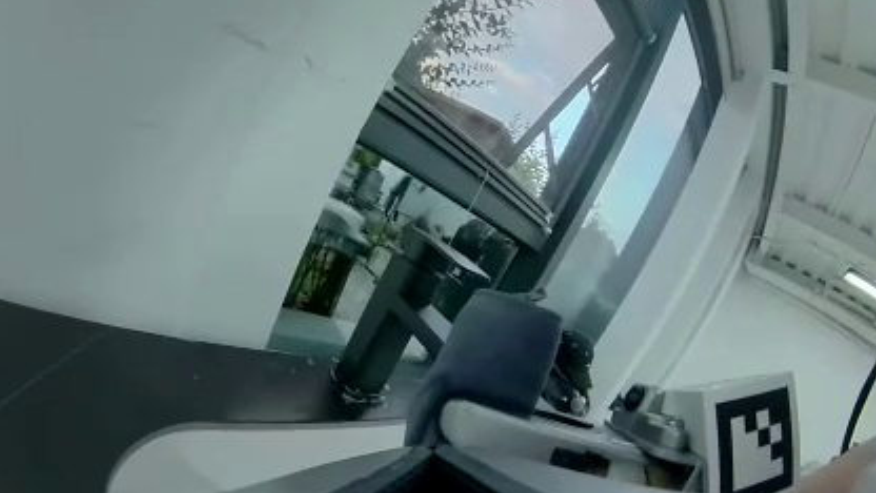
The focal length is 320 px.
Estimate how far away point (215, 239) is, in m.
0.260
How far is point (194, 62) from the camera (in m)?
0.186
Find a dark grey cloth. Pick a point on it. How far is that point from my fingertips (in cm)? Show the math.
Where the fingertips would meet: pixel (452, 438), depth ≈ 11.0 cm
Dark grey cloth: pixel (498, 357), depth ≈ 16.2 cm
Ahead = object depth - fingertip depth = 16.2 - 11.0 = 5.2 cm
Right of the fingertips ≈ 2.7 cm
Down from the fingertips ≈ -2.0 cm
Straight-line distance = sqrt(ahead^2 + right^2 + down^2) = sqrt(5.2^2 + 2.7^2 + (-2.0)^2) = 6.2 cm
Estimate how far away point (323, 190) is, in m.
0.298
